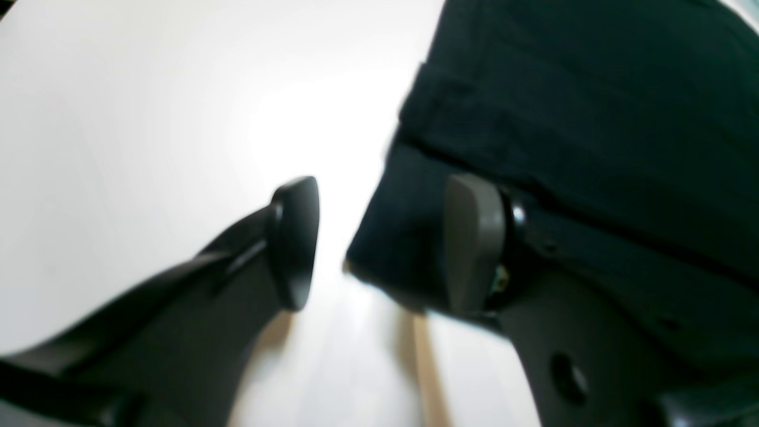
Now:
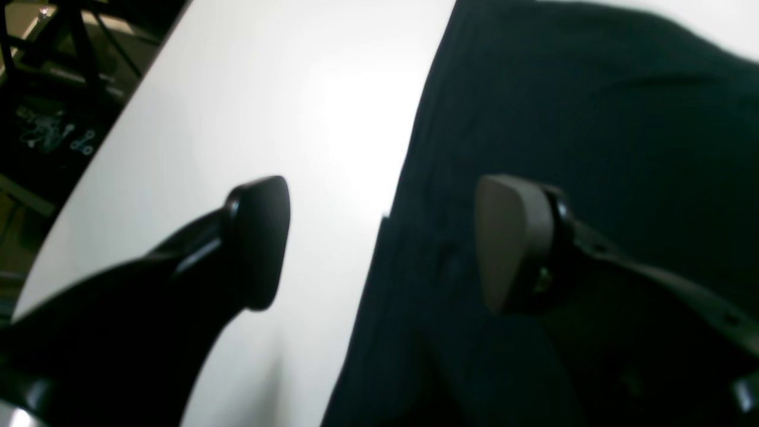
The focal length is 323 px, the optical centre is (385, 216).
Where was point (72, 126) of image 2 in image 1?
out of view
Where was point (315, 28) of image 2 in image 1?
[159, 94]
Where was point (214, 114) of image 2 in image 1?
out of view
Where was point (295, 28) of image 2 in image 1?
[122, 87]
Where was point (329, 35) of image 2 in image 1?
[182, 113]
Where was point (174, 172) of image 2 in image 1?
out of view
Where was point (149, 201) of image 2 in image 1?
out of view
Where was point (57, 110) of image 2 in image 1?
out of view
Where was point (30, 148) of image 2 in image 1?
out of view
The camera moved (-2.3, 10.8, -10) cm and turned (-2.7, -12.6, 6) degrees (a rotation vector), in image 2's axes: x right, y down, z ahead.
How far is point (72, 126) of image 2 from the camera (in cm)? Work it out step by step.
In image 1: out of view, so can't triangulate
Estimated depth ≈ 97.8 cm
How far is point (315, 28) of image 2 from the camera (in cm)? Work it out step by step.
In image 1: (159, 94)
Lens distortion: small
Corrected for the turn = (159, 94) rotated by (2.7, 12.6, -6) degrees = (239, 110)
Disparity in y = 110 − 28 = 82 px
Pixels from centre = 110 − 216 = -106 px
Depth = (focal length × move down − pixels from centre × move ahead) / disparity = (323 × 10.8 − (-106) × (-10)) / 82 = (3488.4 − 1060) / 82 = 2428.4 / 82 = 29.6 cm
